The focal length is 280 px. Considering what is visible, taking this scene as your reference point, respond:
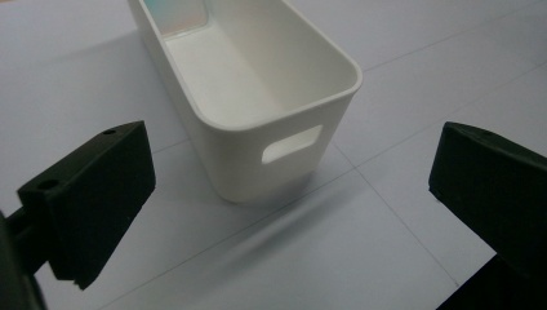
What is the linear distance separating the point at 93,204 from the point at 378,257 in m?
0.183

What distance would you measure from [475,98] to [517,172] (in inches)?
11.58

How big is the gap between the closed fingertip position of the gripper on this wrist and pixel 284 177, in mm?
97

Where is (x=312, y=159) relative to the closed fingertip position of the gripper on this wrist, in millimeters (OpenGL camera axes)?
(24, -8, -94)

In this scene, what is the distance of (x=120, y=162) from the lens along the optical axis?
0.073 m

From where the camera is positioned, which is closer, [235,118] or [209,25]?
[235,118]

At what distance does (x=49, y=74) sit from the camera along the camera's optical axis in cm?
27.1

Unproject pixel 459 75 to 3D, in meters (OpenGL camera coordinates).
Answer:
(0.215, 0.092, -0.321)

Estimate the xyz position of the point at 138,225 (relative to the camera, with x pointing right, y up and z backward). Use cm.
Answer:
(-9.4, -4.9, -19.4)

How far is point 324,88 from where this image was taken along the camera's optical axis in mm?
193

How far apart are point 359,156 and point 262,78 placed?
4.75 inches

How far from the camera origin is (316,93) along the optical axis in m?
0.204

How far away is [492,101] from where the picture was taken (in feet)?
0.986

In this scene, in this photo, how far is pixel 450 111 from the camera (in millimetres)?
285

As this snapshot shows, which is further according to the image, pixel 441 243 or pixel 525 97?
pixel 525 97

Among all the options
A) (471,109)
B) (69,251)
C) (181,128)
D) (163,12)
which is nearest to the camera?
(69,251)

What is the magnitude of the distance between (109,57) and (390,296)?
1.097ft

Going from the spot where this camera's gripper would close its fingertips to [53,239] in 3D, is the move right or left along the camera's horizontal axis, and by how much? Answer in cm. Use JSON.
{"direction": "left", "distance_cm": 4.8}

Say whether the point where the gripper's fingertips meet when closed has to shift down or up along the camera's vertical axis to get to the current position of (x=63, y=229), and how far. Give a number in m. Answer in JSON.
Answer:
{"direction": "down", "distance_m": 0.019}

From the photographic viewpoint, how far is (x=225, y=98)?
10.56 inches

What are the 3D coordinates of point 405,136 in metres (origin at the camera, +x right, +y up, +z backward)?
(0.124, 0.018, -0.261)

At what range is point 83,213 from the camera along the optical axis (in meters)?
0.060

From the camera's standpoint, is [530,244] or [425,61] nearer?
[530,244]

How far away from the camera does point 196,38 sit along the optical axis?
31.8 centimetres

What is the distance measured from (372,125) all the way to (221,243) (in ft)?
0.567

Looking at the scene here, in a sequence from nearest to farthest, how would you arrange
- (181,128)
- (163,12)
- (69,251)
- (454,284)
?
(69,251) → (454,284) → (181,128) → (163,12)

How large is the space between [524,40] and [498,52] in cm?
5.9
